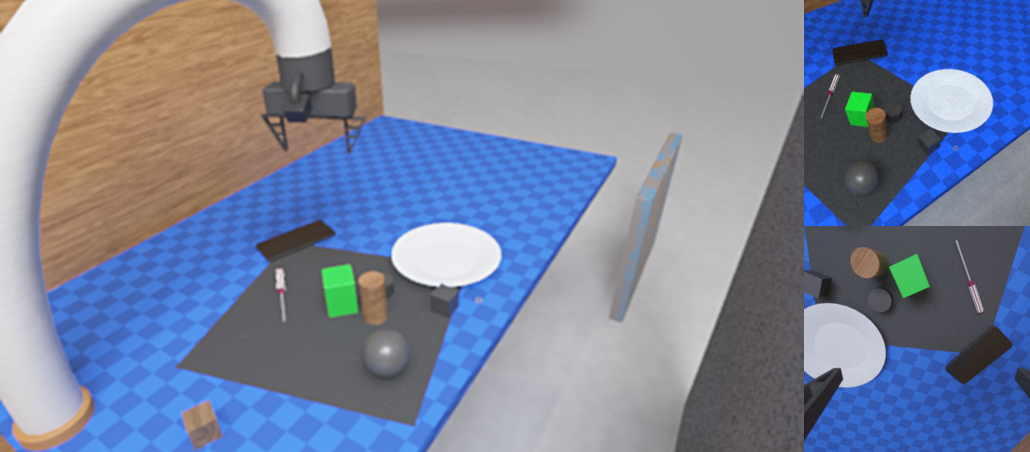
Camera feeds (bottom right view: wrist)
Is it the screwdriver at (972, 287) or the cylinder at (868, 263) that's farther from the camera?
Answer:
I'd go with the screwdriver.
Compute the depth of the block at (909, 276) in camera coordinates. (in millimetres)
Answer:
Roughly 254 millimetres.
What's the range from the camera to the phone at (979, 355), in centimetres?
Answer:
37.2 centimetres from the camera.
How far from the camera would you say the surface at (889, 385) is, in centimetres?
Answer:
About 41.7 centimetres.
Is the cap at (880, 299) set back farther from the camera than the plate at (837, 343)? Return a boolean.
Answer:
false
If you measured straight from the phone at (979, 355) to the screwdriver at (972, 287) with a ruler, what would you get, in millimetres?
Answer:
Best guess: 154 millimetres.
